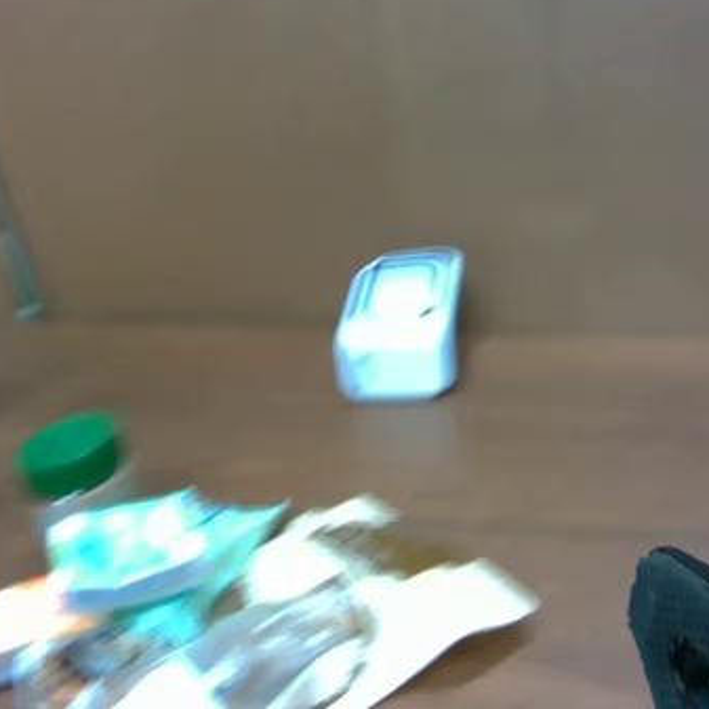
**Question:** The gripper needs to line up with the green lid at pixel <70, 453>; what side-to-side move does that take?
**Answer:** About 149 millimeters left, I think.

**Question:** how far forward along the tool axis is the green lid at pixel <70, 453> relative to the finger tips
**Answer:** It's 276 millimeters.

